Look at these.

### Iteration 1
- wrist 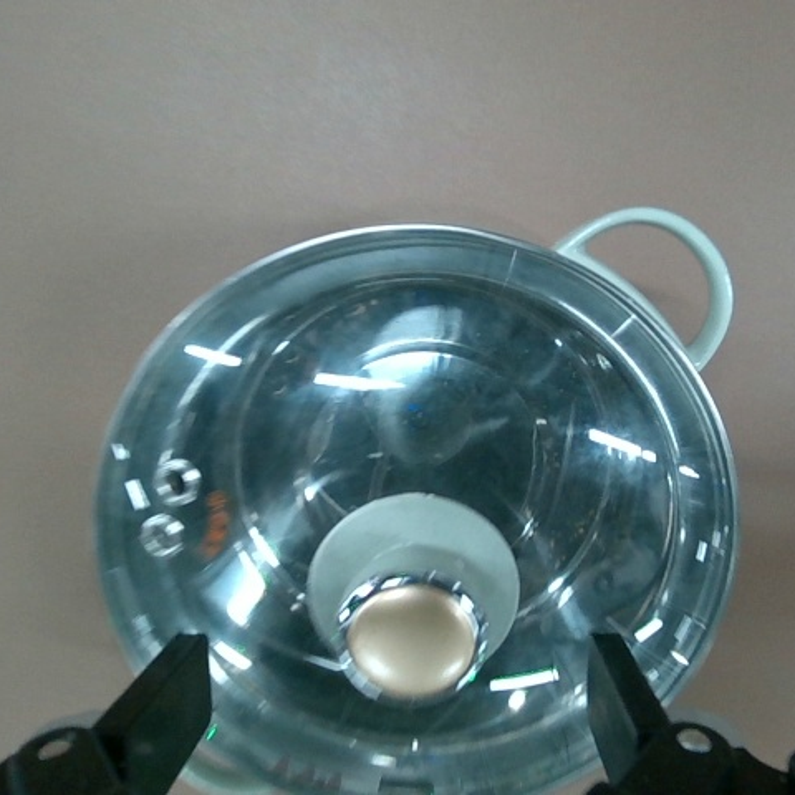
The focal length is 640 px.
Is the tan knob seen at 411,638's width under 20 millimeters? No

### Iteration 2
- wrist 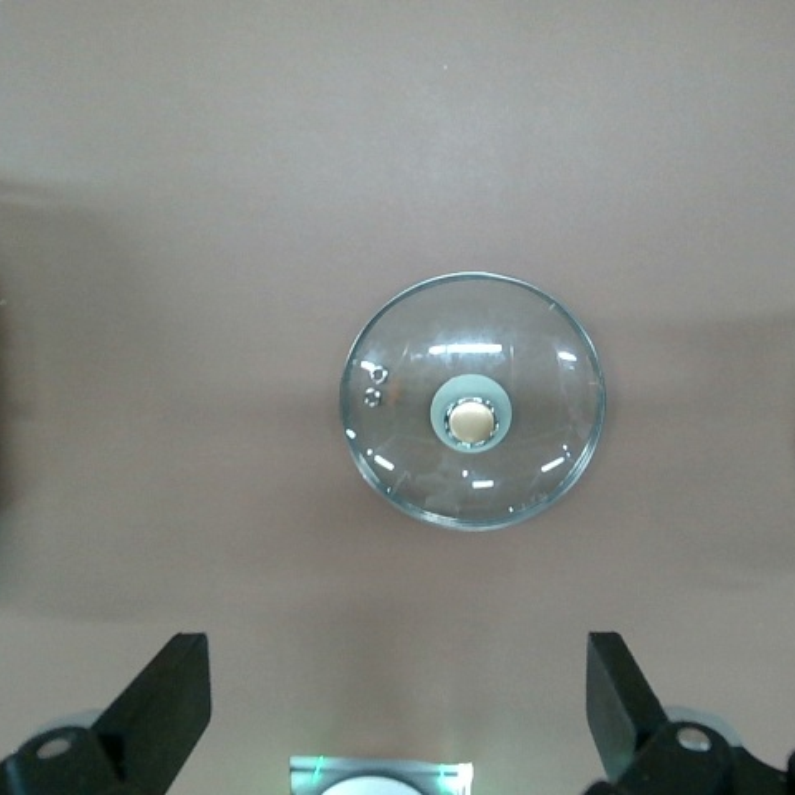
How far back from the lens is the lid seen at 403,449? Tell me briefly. I'd estimate 593 millimeters.
